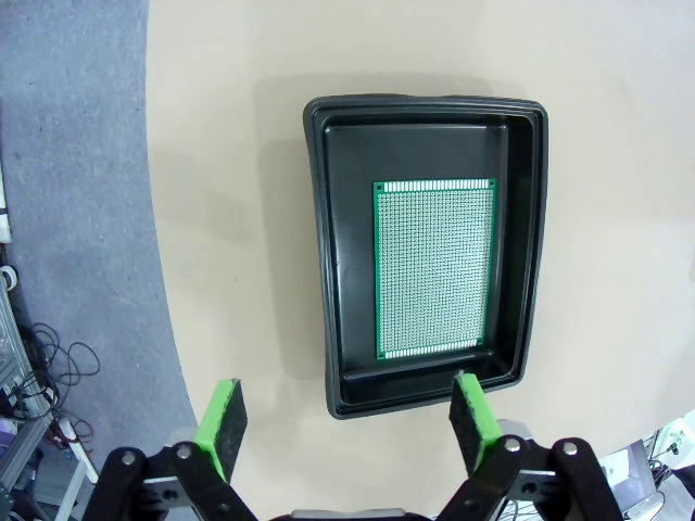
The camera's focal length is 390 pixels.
Input: At what distance from the camera does the spot at pixel (354, 257) appear?
1. 5.1 inches 2. 9.2 inches
Output: 2
Input: Depth to the spot at pixel (114, 432), please.
1. 90.8 inches 2. 49.2 inches 3. 14.4 inches 4. 26.7 inches
Output: 2
Input: how far is the spot at pixel (354, 257) from the spot at pixel (270, 266) in real life
1. 3.9 inches 2. 2.0 inches
Output: 2
Input: Find the depth of the spot at pixel (270, 266).
1. 9.1 inches 2. 17.7 inches
Output: 1
